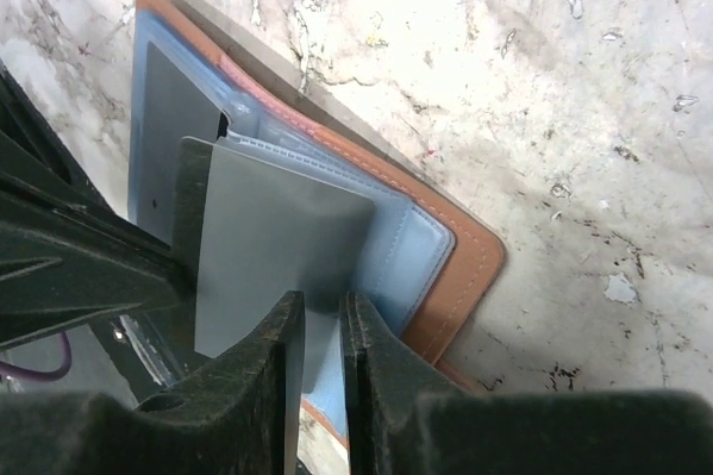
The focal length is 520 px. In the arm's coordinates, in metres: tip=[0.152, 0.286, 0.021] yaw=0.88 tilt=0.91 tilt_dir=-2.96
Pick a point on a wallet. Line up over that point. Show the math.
Wallet: pixel (460, 272)
Spot straight below the gripper: (327, 300)
Error right in the picture ≈ 0.038 m
Error up in the picture ≈ 0.017 m
Picture right, in the arm's axes = (cos(yaw), sin(yaw)) = (cos(0.88), sin(0.88)) = (0.637, 0.771)
Picture up, in the arm's axes = (-sin(yaw), cos(yaw)) = (-0.771, 0.637)
Move = error right × picture right + error up × picture up = 0.038 × (0.637, 0.771) + 0.017 × (-0.771, 0.637) = (0.011, 0.040) m
New position = tip + move = (0.152, 0.286) + (0.011, 0.040) = (0.163, 0.326) m
Distance to move = √(0.011² + 0.040²) = 0.041 m
Lined up already (within 0.02 m)? 0.041 ≥ 0.02, so no
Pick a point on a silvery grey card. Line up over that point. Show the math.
Silvery grey card: pixel (282, 235)
Spot straight below the gripper: (327, 300)
Error right in the picture ≈ -0.010 m
Error up in the picture ≈ 0.019 m
Picture right, in the arm's axes = (cos(yaw), sin(yaw)) = (cos(0.88), sin(0.88)) = (0.637, 0.771)
Picture up, in the arm's axes = (-sin(yaw), cos(yaw)) = (-0.771, 0.637)
Move = error right × picture right + error up × picture up = -0.010 × (0.637, 0.771) + 0.019 × (-0.771, 0.637) = (-0.021, 0.004) m
New position = tip + move = (0.152, 0.286) + (-0.021, 0.004) = (0.131, 0.290) m
Distance to move = √((-0.021)² + 0.004²) = 0.021 m
Lined up already (within 0.02 m)? 0.021 ≥ 0.02, so no
